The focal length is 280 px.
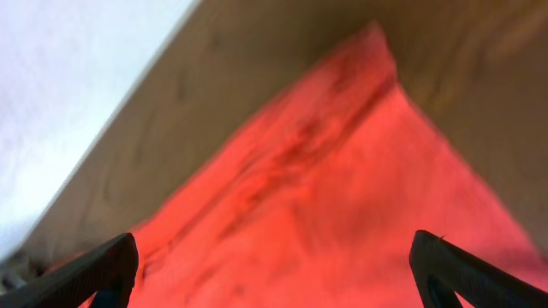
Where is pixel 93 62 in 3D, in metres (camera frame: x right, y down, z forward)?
(-0.246, -0.125, 0.381)

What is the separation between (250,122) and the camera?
0.36 meters

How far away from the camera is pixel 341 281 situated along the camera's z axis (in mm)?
297

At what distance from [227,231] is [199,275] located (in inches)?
3.15

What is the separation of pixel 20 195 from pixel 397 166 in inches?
24.57

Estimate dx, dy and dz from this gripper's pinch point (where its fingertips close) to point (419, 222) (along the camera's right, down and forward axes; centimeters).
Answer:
(14.2, 3.3, 17.1)

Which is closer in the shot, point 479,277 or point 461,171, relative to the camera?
point 479,277

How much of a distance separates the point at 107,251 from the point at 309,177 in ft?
0.83

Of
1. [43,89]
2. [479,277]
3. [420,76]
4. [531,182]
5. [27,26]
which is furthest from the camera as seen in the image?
[43,89]

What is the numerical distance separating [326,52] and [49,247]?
65.5 centimetres

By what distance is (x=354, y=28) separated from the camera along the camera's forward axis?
305 mm

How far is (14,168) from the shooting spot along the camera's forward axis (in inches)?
17.47

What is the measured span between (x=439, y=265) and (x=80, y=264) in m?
0.10

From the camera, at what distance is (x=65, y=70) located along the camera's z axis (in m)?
0.37

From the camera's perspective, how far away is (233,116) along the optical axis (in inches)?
14.68

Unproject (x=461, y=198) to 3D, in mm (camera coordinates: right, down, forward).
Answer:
(173, 41, 251)

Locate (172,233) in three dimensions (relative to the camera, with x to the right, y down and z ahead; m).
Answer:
(-0.147, 0.121, 0.412)

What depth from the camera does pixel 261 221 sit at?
345 millimetres

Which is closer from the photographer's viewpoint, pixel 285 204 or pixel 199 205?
pixel 285 204

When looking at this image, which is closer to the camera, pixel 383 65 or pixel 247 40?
pixel 383 65

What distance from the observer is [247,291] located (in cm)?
34.9

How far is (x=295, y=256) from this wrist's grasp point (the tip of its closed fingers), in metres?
0.24

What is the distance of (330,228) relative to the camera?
1.001 feet

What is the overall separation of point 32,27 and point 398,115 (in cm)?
41.1

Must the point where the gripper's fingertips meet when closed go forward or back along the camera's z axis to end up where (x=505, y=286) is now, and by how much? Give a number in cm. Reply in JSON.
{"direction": "back", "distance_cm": 3.3}

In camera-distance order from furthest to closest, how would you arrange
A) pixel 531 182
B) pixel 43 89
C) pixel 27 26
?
pixel 43 89, pixel 27 26, pixel 531 182

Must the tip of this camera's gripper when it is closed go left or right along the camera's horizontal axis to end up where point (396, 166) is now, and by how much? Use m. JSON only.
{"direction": "right", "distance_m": 0.125}
